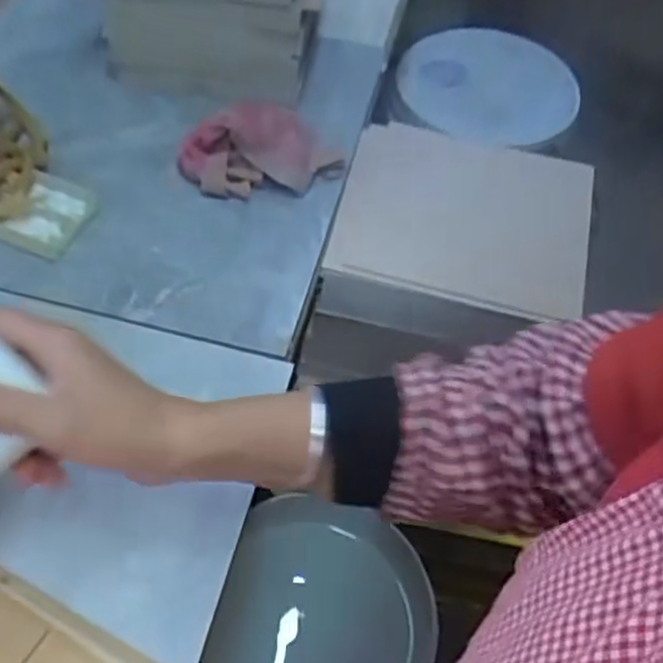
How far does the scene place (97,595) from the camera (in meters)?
0.409

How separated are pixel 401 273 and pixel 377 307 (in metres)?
0.140

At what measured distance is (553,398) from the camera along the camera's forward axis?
0.359 meters

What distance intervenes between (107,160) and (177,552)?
366 millimetres

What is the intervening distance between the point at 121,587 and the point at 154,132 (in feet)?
1.407

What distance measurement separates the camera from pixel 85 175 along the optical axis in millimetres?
613

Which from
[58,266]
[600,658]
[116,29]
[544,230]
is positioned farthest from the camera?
[544,230]

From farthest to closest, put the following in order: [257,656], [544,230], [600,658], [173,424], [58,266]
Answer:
[257,656] → [544,230] → [58,266] → [173,424] → [600,658]

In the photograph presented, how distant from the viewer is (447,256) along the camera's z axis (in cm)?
75.2

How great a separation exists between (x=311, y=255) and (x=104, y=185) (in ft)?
0.614

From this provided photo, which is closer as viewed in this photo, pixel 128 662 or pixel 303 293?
pixel 128 662

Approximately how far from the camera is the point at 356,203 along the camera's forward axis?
69.7cm

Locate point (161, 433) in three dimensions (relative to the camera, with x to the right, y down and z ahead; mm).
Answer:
(-86, 52, 361)

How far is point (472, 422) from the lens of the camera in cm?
38.4

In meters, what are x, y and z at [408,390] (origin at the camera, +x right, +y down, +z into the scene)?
(0.040, 0.031, 0.387)

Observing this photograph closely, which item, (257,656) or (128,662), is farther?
(257,656)

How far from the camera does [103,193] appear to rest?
23.89 inches

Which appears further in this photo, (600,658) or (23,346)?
(23,346)

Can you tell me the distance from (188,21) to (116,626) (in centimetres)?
49.8

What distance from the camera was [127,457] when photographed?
14.07 inches

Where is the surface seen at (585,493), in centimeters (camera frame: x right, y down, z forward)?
(12.1, 7.8, 35.7)

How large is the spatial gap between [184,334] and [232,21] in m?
0.295

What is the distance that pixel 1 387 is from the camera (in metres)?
0.337
